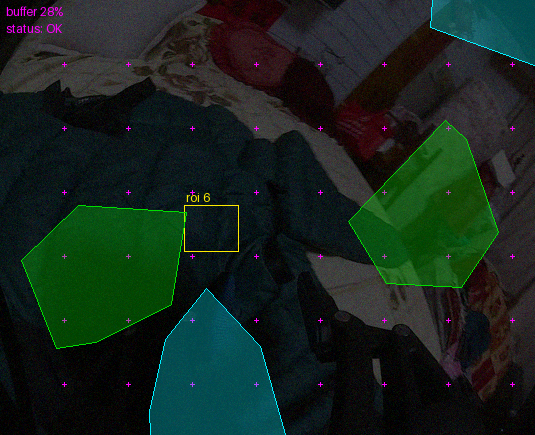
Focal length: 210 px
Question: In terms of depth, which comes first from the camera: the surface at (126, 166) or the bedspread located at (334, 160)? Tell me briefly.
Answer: Pretty sure it's the surface at (126, 166).

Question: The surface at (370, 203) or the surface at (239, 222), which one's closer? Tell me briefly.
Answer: That's the surface at (239, 222).

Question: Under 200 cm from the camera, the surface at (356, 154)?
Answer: Yes.

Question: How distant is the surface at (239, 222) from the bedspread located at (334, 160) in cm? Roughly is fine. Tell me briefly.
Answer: Around 51 cm, point to point.

